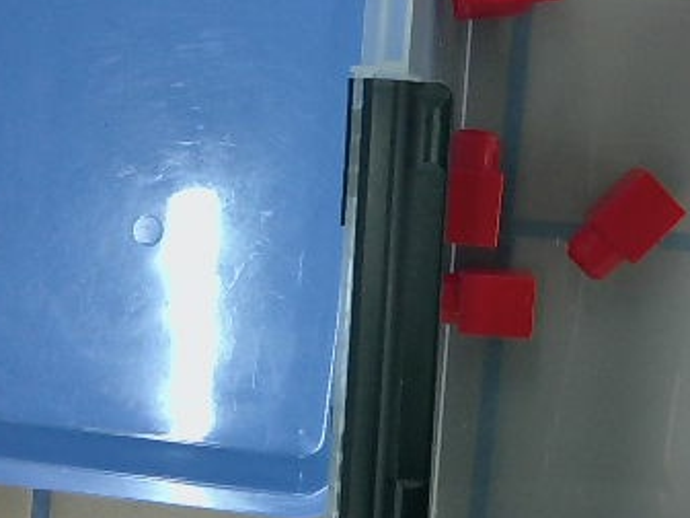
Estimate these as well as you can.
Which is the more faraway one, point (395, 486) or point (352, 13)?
Point (352, 13)

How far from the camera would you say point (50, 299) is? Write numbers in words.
Fifty-one centimetres

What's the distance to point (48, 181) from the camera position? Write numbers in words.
Fifty centimetres

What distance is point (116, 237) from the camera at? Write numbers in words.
Fifty centimetres

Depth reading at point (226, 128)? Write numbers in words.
Forty-nine centimetres

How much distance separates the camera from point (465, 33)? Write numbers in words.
Forty-seven centimetres

